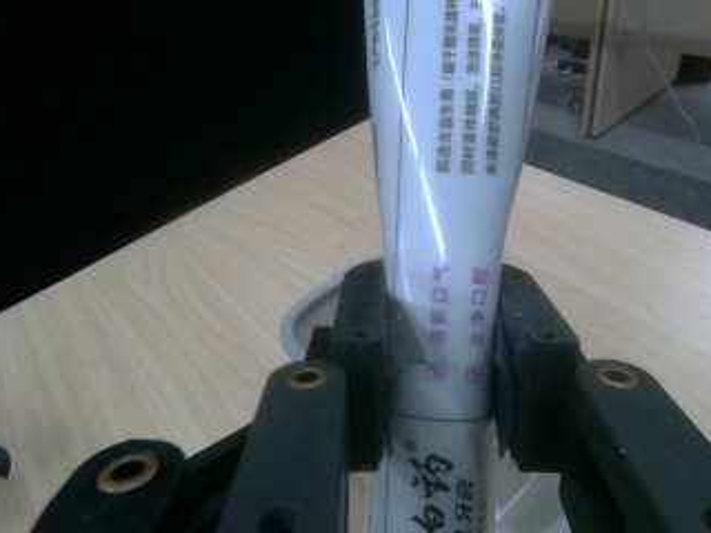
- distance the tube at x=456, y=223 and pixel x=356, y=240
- 366 mm
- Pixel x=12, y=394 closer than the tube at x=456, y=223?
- no
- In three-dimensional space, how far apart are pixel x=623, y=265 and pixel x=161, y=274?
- 403 mm
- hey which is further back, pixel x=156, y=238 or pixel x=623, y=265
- pixel x=156, y=238
